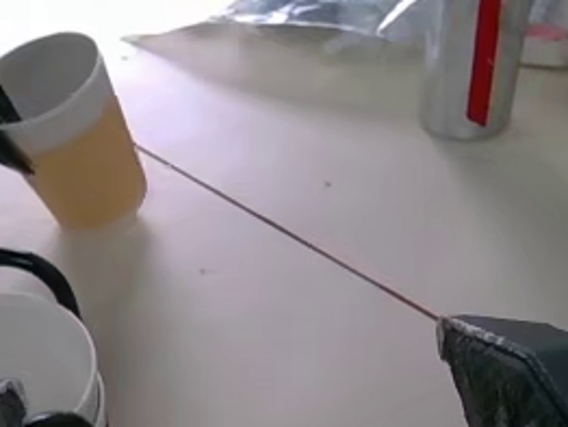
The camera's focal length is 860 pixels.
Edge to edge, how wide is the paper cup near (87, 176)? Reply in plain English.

The width of the paper cup near (87, 176) is 0.054 m.

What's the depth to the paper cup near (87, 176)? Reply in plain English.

The paper cup near (87, 176) lies at roughly 0.427 m from the camera.

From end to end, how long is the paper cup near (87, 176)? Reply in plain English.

The physical length of the paper cup near (87, 176) comes to roughly 0.097 m.

